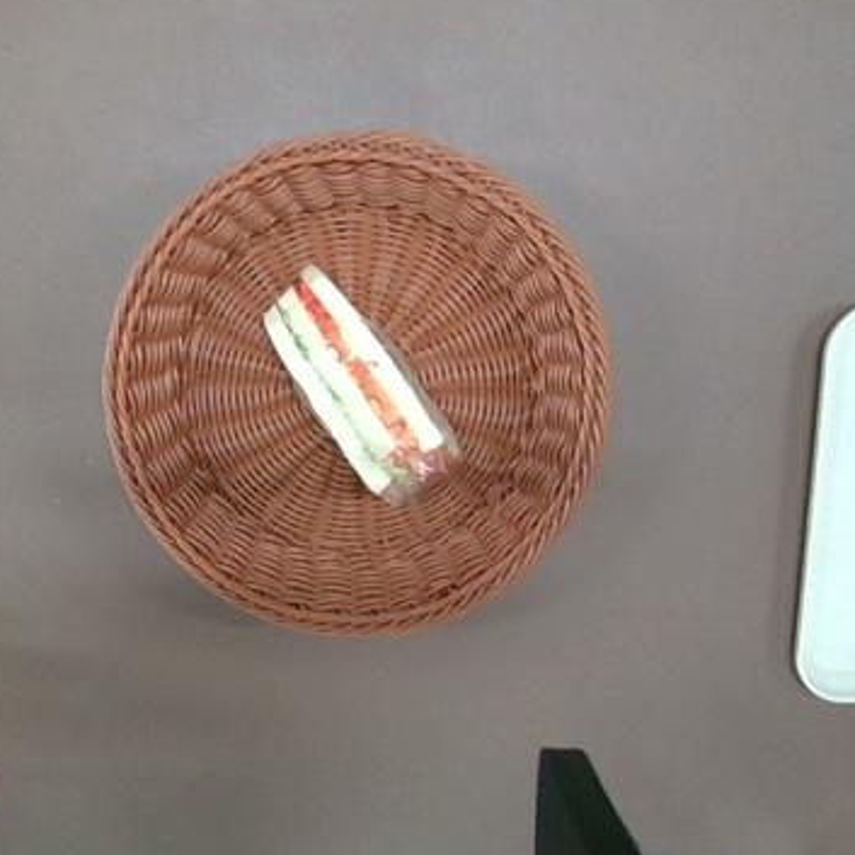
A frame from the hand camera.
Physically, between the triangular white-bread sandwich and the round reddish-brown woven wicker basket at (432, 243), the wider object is the round reddish-brown woven wicker basket.
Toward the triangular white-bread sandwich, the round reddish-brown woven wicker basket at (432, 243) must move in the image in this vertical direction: down.
